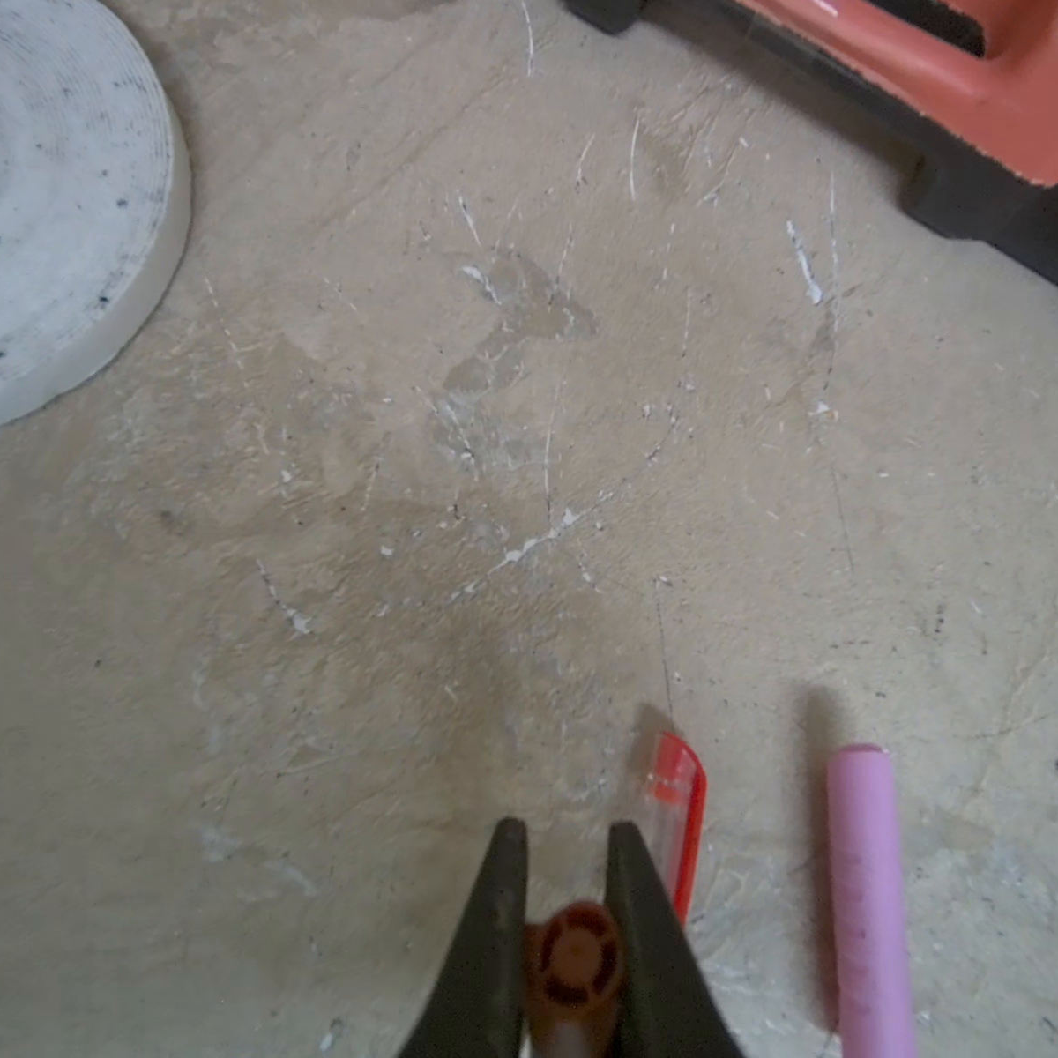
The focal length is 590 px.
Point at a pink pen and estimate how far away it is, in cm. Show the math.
Location: (871, 949)
Opposite edges: (832, 904), (902, 899)
Size in pixels = √((902 - 832)² + (904 - 899)²) = 70 px
Physical size ≈ 1.3 cm
Distance = focal length × physical size / size in pixels = 590 × 1.3 / 70 = 11.0 cm
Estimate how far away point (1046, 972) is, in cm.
13.2
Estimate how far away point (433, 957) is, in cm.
11.5
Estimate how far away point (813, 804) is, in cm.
13.3
